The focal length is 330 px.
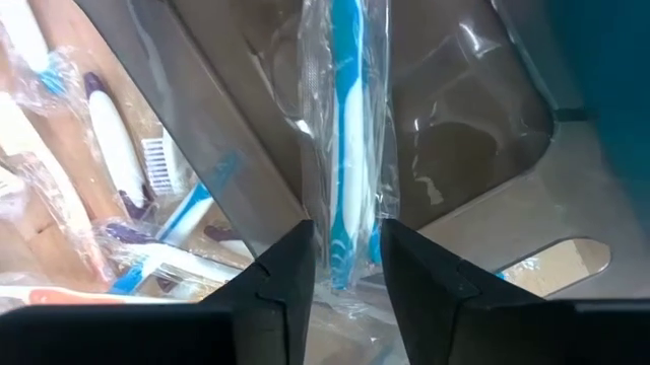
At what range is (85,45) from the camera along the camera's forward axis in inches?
6.27

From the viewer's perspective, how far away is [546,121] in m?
0.14

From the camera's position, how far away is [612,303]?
35 mm

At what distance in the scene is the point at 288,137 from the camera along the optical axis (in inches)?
6.24

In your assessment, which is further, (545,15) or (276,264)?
(545,15)

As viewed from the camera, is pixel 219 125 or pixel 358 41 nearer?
pixel 358 41

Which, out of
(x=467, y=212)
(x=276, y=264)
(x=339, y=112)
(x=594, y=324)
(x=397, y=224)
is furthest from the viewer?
(x=467, y=212)

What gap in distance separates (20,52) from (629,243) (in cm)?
30.5

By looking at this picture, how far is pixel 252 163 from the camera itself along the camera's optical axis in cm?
16.4

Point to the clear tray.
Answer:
[477,121]

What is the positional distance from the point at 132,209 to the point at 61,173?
0.05m

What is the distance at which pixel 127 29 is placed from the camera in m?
0.15

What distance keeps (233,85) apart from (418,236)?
0.374 feet

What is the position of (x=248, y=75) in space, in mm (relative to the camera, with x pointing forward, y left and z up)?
(155, 35, 49)

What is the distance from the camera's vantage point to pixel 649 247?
0.15m

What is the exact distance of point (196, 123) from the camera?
162mm

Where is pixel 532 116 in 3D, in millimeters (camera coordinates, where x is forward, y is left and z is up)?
(144, -92, 28)

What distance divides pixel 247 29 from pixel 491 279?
14.1 centimetres
